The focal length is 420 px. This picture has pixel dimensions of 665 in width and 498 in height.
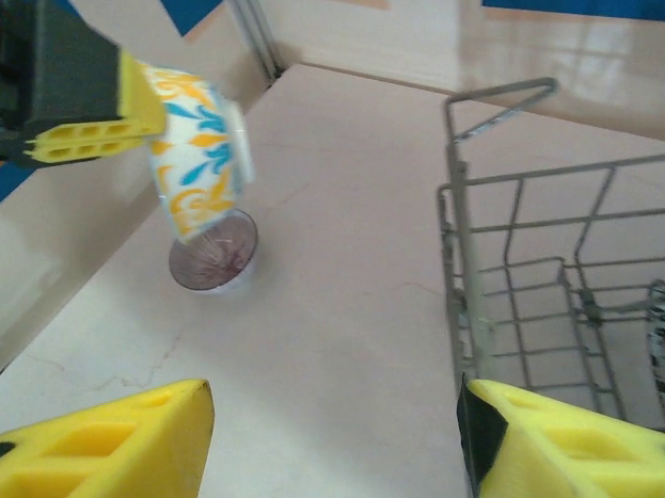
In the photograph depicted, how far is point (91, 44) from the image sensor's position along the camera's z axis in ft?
0.602

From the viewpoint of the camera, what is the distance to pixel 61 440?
6.6cm

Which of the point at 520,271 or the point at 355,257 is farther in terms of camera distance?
the point at 355,257

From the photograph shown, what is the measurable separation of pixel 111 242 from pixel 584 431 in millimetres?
725

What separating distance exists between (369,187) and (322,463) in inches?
13.00

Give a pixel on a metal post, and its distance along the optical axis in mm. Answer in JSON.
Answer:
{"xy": [255, 38], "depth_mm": 729}

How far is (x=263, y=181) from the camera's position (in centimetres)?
61.0

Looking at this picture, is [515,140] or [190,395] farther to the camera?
[515,140]

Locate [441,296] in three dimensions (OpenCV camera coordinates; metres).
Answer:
(0.115, 0.051, 0.443)

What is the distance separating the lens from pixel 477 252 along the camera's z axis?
0.460 metres

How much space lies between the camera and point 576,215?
17.81 inches

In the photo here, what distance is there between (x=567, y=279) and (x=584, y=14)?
0.277 m

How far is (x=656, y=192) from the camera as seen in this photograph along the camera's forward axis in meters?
0.441

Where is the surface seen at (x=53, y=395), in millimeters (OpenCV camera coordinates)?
(-339, 178, 505)

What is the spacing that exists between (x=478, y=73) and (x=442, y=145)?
0.111 meters

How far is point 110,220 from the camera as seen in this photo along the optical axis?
0.659 m

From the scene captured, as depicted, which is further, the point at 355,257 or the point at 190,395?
the point at 355,257

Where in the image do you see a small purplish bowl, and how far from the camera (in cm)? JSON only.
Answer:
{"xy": [212, 252], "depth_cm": 53.3}

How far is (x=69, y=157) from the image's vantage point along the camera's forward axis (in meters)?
0.201
